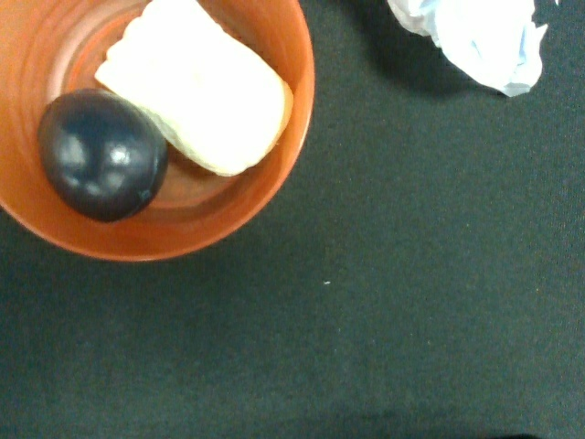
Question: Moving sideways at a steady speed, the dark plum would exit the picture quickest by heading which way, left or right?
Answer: Left

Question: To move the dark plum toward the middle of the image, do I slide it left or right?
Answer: Right

